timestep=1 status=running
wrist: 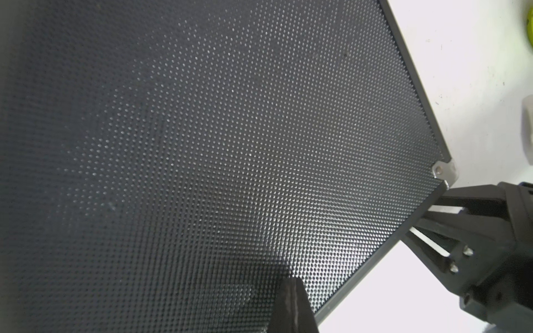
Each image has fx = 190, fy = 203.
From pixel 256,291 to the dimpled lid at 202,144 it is 7.6 cm.
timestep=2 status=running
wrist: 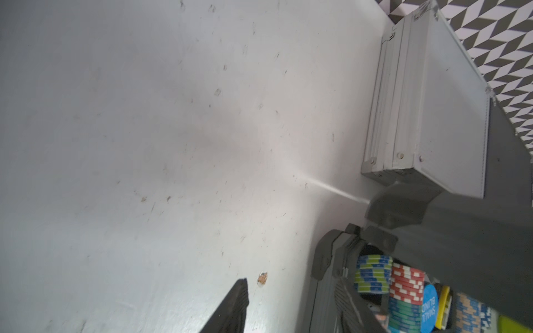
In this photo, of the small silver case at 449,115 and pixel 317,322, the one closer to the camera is pixel 317,322.
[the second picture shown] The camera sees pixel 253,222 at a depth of 17.4 cm.
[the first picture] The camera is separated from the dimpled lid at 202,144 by 8.2 cm.
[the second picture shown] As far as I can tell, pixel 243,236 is 16.9 cm from the camera.
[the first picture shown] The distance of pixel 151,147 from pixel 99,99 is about 2.4 cm.
